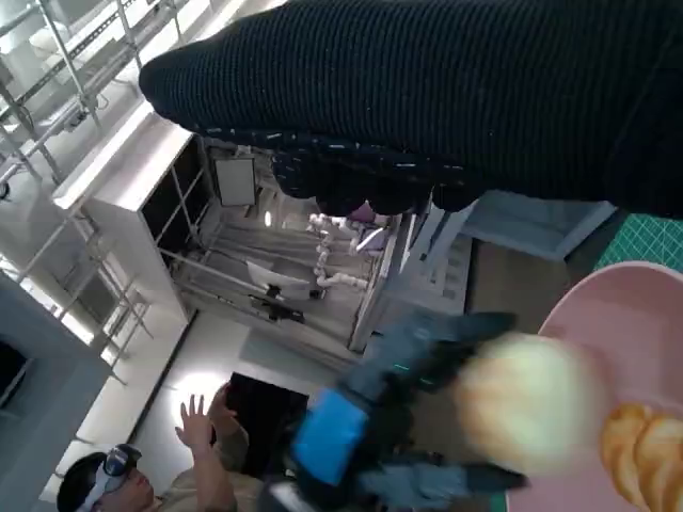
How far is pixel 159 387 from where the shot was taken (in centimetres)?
402.6

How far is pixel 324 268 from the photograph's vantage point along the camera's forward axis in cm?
437.5

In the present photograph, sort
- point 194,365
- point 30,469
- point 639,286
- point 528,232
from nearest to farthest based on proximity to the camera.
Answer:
1. point 639,286
2. point 528,232
3. point 30,469
4. point 194,365

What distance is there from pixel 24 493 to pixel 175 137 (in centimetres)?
264.8

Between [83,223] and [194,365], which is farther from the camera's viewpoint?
[194,365]

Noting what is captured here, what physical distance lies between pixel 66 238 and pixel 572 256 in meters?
3.018

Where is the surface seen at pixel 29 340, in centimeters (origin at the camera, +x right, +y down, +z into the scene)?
(-198.9, 55.3, 273.2)

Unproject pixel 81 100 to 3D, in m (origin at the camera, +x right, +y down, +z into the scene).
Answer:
(-1.550, -0.921, 2.558)

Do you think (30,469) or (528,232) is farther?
(30,469)

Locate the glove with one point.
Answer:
(447, 97)

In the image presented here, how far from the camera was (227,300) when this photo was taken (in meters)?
4.183

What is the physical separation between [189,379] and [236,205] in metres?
1.984

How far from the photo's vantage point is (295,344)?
13.757ft

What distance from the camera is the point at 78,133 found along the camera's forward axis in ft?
8.807

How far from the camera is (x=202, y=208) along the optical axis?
4779 mm

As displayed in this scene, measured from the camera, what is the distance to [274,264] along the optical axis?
4.578 metres

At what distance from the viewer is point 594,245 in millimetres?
1761

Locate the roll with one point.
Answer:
(528, 401)

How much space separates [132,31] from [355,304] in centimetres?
294.7
